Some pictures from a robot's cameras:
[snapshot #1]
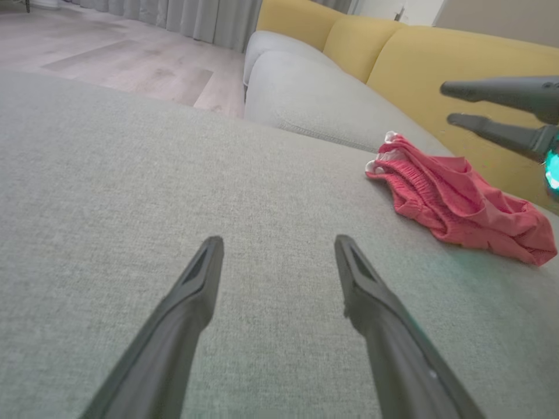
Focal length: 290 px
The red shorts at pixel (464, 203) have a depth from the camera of 27 cm.
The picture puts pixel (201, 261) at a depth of 9 cm.
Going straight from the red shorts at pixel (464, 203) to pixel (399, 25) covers 164 cm.
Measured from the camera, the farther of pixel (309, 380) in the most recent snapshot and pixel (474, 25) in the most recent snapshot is pixel (474, 25) in the most recent snapshot.
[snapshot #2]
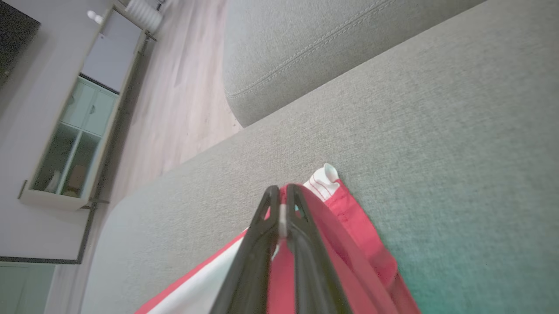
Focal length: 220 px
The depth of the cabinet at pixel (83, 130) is 166 cm.
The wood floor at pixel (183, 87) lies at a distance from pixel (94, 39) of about 125 cm.
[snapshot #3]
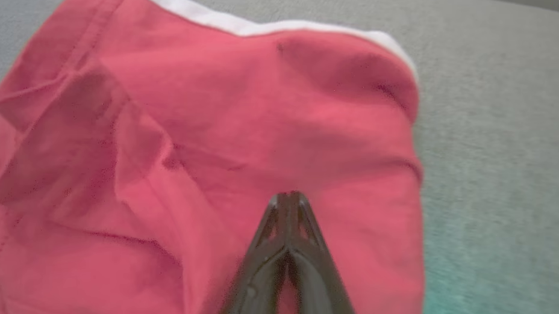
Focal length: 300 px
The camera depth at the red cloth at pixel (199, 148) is 11 cm.
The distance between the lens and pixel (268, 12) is 20 cm.
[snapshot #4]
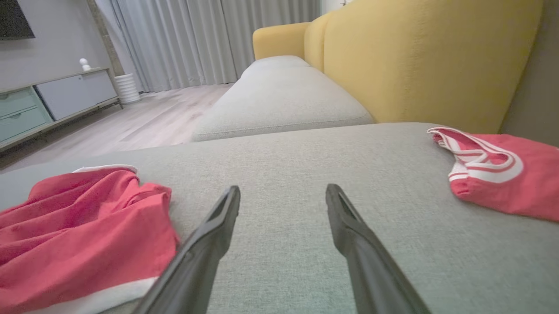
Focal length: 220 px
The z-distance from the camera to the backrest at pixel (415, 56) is 49 cm.
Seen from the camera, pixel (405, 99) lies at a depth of 54 cm.
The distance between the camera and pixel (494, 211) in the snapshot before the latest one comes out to 11 cm.
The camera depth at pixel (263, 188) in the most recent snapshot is 27 cm.
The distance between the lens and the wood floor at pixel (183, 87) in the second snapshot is 146 cm.
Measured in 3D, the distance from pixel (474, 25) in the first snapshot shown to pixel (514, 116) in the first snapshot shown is 94 cm.
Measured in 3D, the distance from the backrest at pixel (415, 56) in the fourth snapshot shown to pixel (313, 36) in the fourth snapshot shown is 147 cm.
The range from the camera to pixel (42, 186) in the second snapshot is 149 cm.
